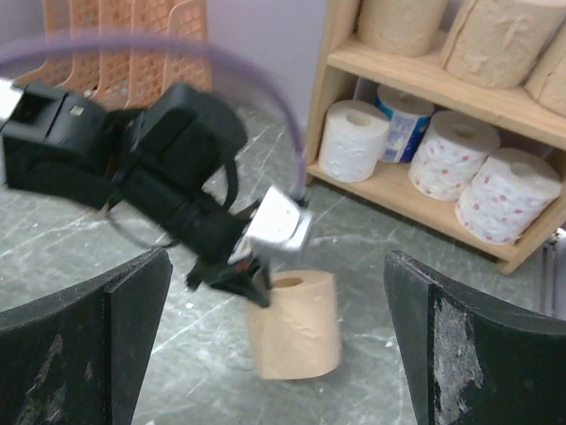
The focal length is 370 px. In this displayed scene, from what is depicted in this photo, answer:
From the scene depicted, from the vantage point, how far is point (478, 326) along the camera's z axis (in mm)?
78

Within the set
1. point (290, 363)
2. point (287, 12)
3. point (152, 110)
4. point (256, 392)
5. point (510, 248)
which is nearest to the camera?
point (152, 110)

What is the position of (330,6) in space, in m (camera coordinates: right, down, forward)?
(0.062, -0.267, 0.471)

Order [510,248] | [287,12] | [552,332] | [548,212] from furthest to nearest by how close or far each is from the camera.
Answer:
[287,12] > [510,248] > [548,212] > [552,332]

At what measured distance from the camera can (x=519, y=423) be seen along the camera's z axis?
0.069 metres

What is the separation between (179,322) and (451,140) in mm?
497

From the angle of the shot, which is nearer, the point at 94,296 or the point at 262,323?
the point at 94,296

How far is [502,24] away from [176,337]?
0.581 metres

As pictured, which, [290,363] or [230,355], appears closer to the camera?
[290,363]

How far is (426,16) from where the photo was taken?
0.484 meters

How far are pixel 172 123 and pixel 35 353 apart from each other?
22.2 centimetres

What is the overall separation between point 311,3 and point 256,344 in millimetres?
606

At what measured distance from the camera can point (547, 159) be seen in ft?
1.929

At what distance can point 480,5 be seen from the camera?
1.429 feet

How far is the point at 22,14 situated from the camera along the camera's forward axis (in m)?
0.779

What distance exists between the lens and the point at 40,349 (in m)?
0.069

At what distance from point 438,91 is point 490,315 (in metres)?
0.461

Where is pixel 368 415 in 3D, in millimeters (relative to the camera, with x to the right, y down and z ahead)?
(111, 264, 475)

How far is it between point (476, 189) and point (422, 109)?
164mm

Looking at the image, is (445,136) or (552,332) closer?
(552,332)

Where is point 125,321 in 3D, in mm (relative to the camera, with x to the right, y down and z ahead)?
(-45, 31, 106)

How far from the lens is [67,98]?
0.879ft

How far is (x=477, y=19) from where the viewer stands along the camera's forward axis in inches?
17.46
